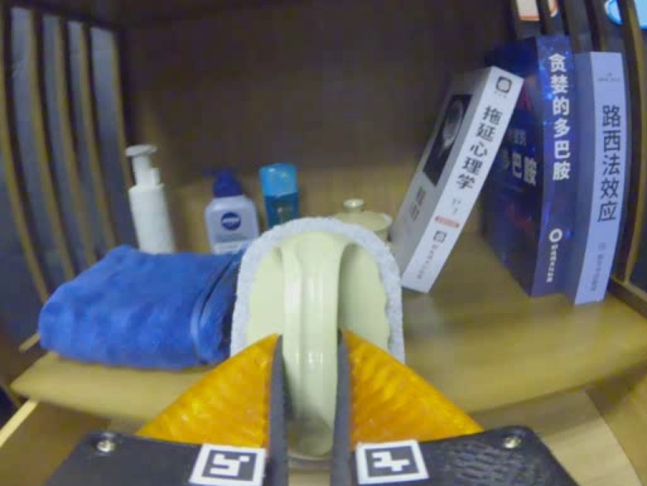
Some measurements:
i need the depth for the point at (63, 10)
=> Judging by eye, the point at (63, 10) is 30.7cm from the camera.
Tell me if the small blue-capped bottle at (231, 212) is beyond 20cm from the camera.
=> Yes
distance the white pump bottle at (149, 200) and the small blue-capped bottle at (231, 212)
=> The white pump bottle at (149, 200) and the small blue-capped bottle at (231, 212) are 10.1cm apart.
